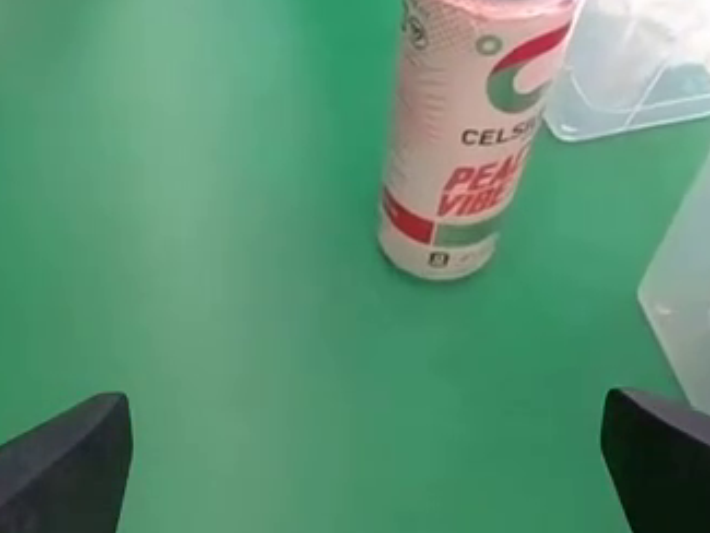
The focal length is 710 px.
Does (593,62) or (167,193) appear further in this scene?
(593,62)

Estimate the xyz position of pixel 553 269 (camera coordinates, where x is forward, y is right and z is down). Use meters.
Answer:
(0.340, 0.093, 0.002)

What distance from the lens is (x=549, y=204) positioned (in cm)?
36.2

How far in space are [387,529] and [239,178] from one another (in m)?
0.187

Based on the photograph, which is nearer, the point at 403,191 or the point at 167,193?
the point at 403,191

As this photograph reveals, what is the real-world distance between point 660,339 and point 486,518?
0.384 ft

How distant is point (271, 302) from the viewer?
0.324 m

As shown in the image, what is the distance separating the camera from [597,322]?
0.327m

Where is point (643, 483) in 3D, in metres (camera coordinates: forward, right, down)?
(0.102, 0.041, 0.031)

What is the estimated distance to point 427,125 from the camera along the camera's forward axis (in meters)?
0.255

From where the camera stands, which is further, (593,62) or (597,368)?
(593,62)

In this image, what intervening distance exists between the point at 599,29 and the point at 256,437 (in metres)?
0.313

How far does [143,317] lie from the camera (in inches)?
12.46

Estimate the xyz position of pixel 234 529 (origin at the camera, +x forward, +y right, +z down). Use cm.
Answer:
(26.7, -4.7, 10.2)

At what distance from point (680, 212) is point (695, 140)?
0.409ft

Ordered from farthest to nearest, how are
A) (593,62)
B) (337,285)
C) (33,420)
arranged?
(593,62), (337,285), (33,420)

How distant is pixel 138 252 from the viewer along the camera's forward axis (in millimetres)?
336

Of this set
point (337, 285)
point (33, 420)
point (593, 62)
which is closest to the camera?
point (33, 420)

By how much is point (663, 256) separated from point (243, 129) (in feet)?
0.701

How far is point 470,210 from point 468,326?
61 millimetres

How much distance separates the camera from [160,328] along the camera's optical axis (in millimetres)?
314

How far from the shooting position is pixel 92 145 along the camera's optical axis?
0.371m

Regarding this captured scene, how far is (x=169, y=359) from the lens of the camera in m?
0.306
